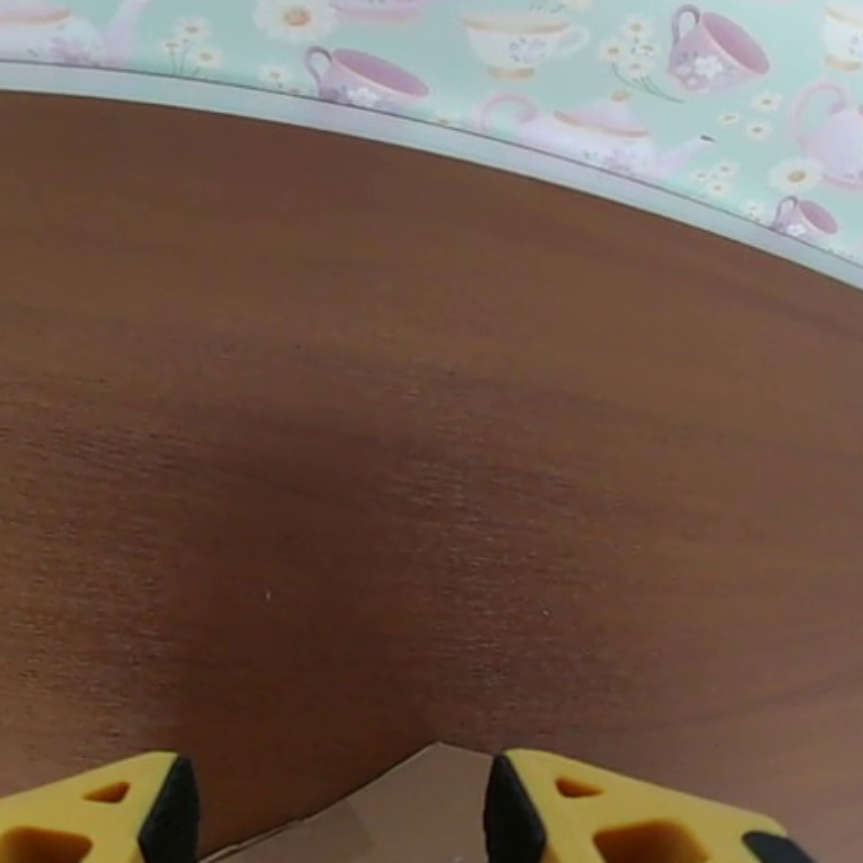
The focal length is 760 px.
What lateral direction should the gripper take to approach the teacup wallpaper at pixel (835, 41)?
Right.

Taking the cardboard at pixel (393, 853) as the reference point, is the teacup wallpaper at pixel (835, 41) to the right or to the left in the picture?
Right.

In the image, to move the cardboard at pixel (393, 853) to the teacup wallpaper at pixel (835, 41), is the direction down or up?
Up.

